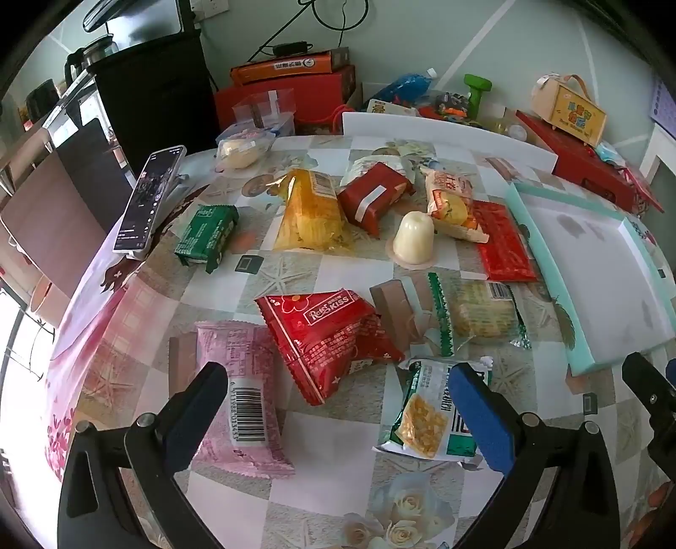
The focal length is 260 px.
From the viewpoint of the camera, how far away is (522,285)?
0.199 meters

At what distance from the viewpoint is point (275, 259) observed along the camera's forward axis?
0.229 meters

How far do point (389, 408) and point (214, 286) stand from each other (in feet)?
0.582

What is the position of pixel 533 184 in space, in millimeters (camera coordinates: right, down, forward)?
(300, -161, 287)

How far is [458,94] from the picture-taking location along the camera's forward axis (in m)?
0.457

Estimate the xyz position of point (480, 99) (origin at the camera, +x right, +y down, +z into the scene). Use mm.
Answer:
(365, -487, 451)

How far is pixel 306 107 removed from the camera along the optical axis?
44.5 centimetres

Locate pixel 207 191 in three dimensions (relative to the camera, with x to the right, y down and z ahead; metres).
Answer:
(-0.168, -0.129, 0.291)

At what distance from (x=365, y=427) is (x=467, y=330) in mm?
95

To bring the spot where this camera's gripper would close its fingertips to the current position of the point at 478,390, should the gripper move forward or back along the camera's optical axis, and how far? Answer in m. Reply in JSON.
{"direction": "back", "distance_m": 0.050}

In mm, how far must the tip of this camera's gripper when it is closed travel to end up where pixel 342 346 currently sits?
7

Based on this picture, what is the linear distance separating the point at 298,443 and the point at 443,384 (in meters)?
0.097

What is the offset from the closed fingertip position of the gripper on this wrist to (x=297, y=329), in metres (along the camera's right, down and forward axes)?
(-0.020, -0.014, 0.005)

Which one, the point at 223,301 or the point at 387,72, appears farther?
the point at 387,72

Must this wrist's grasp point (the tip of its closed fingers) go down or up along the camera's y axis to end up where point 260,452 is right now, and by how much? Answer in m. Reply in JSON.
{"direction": "down", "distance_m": 0.058}

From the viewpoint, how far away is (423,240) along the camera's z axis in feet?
0.659

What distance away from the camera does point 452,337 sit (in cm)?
16.8

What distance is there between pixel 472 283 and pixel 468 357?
0.185ft

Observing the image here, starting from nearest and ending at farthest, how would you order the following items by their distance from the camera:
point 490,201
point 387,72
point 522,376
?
point 522,376 < point 490,201 < point 387,72

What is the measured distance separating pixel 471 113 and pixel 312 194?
0.583 metres

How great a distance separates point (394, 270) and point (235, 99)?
1.815 ft

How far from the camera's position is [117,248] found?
9.75 inches

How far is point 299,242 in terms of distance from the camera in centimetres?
20.6

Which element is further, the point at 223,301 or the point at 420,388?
the point at 223,301

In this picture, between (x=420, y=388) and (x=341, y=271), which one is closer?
(x=420, y=388)

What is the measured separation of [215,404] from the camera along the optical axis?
0.088 meters

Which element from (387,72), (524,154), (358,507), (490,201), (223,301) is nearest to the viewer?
(358,507)
